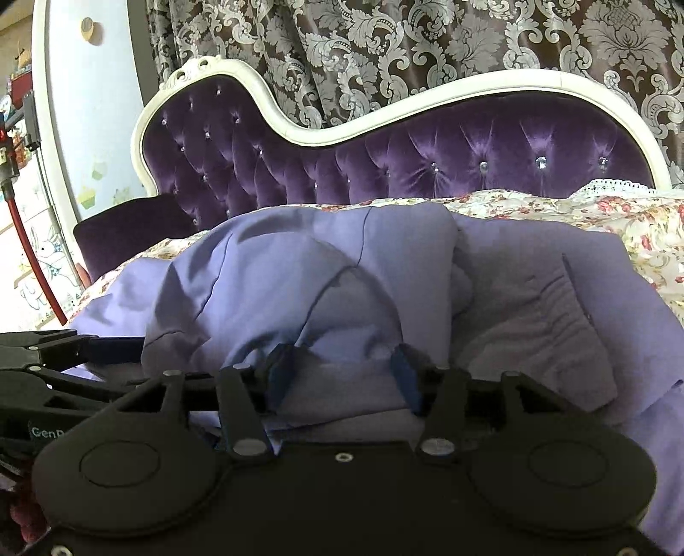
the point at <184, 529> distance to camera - 34 millimeters
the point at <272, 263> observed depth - 156 millimeters
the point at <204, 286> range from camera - 170 millimeters
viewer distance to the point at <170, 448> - 50 millimeters
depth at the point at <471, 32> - 358 millimeters
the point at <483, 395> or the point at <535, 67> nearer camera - the point at <483, 395>
